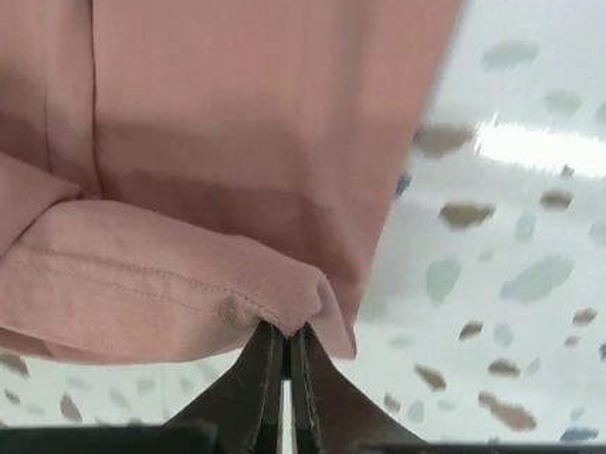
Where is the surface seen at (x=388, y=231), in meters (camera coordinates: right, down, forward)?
(0.033, 0.002, 0.219)

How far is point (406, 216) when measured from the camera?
215 millimetres

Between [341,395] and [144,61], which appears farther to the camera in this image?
[144,61]

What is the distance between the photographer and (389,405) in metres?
0.259

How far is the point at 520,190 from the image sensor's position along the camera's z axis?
20.3cm

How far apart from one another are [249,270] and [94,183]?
0.334 ft

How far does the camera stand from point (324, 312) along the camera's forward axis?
159 millimetres

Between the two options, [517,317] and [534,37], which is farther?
[517,317]

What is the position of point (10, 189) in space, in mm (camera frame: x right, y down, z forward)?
(-92, -12, 173)

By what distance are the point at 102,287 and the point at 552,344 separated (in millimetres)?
179

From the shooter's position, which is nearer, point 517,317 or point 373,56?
point 373,56

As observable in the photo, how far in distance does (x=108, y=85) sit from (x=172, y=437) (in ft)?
0.632

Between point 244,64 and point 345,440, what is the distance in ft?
0.483

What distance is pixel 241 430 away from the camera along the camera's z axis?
76 mm

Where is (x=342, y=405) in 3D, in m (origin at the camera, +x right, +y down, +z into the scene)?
(0.006, 0.028, 0.088)

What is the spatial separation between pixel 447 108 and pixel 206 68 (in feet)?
0.275

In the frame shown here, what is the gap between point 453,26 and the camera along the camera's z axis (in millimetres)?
183

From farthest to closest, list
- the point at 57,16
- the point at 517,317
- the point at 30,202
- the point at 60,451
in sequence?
the point at 517,317
the point at 57,16
the point at 30,202
the point at 60,451

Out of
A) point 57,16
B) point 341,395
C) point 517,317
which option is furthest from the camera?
point 517,317

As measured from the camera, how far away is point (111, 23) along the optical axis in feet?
0.638

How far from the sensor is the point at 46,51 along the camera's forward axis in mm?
202

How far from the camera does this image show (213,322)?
149 mm

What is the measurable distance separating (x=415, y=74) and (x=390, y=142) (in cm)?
2.4
